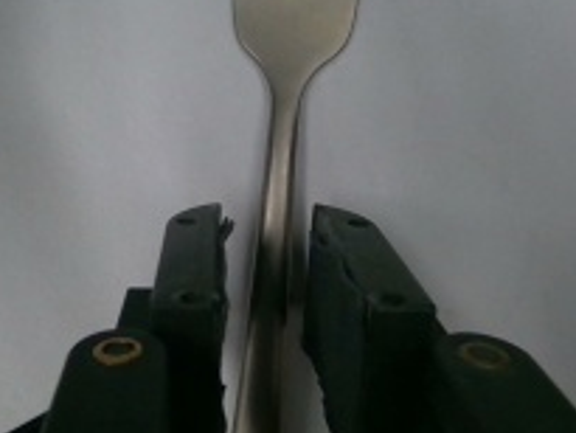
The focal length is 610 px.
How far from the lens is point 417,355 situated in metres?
0.072

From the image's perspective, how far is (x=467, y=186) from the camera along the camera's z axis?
0.396 ft

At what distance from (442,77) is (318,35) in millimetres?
25

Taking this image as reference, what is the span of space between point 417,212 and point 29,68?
0.081 metres

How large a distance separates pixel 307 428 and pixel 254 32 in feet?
0.237

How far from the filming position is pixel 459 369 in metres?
0.065

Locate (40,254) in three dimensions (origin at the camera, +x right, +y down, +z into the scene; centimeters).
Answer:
(-4.9, 0.8, 11.6)

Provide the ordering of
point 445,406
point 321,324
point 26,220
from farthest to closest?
point 26,220
point 321,324
point 445,406

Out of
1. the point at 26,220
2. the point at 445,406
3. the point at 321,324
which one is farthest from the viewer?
the point at 26,220

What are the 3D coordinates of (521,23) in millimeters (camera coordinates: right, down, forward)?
(43, -36, 122)

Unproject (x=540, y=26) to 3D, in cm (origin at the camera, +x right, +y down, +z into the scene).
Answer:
(4.7, -3.6, 12.2)

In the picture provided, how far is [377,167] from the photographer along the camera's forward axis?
12.0 centimetres

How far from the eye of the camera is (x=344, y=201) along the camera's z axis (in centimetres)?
11.4

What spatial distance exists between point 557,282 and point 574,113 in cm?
3.2

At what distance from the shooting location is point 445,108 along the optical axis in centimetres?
12.0

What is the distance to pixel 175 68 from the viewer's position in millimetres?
118

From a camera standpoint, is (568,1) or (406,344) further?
(568,1)

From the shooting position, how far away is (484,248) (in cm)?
12.1

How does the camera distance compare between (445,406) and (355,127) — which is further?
(355,127)

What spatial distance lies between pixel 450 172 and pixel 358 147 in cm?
1.8

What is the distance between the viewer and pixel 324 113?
11.9 cm

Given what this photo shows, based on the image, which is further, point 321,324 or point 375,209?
point 375,209

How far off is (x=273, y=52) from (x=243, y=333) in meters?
0.053
